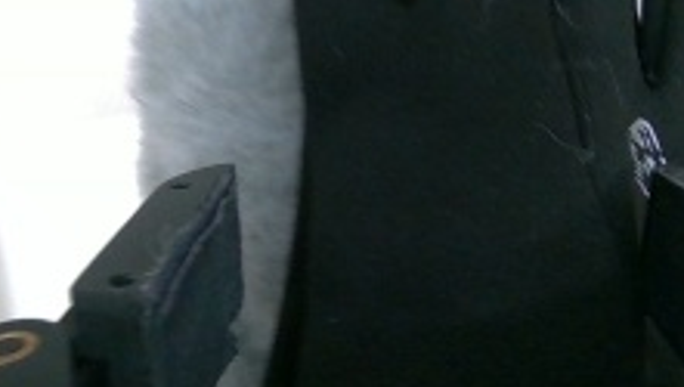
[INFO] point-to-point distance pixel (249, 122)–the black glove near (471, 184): 4.9 cm
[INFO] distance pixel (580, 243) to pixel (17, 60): 17.2 cm
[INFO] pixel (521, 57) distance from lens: 11.1 cm
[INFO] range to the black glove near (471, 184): 10.4 cm
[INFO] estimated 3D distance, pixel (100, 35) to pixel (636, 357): 17.3 cm
